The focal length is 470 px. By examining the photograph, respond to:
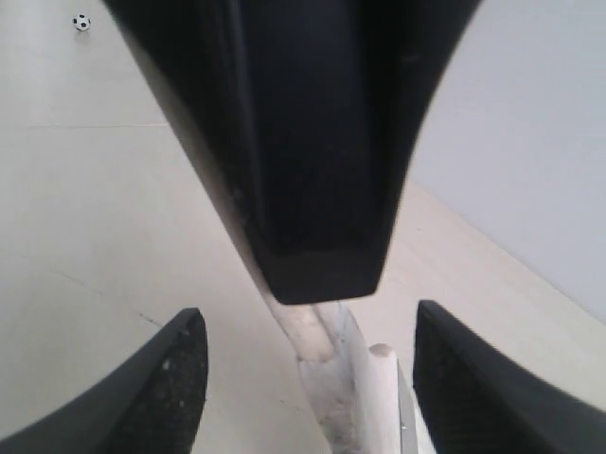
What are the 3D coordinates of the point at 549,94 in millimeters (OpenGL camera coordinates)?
(222, 103, -422)

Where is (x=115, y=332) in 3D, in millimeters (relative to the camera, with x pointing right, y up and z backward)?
(-126, -84, -318)

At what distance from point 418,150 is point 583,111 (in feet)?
0.69

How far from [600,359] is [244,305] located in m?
0.28

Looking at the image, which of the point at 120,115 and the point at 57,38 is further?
the point at 57,38

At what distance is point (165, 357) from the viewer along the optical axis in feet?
0.29

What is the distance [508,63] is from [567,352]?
266 mm

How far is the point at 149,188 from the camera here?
0.48 m

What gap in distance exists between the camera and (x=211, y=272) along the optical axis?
0.39 metres

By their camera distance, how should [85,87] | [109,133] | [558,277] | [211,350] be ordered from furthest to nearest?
[85,87] > [109,133] > [558,277] > [211,350]

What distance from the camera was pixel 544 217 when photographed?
0.45 m

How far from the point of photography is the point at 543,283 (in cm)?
45.2

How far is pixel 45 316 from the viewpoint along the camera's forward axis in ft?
1.05

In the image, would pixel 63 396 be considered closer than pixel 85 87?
Yes

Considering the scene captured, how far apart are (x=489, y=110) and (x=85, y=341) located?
42.1 cm

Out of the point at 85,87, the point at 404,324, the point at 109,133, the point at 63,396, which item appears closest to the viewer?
the point at 63,396

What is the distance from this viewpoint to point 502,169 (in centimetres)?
47.9

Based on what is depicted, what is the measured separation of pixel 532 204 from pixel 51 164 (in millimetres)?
489

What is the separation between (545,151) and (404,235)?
152 millimetres

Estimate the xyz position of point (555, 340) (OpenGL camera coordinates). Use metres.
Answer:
(0.206, -0.108, -0.383)

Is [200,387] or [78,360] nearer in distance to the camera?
[200,387]

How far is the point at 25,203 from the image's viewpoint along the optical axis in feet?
1.40

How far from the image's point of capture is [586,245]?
0.41 metres
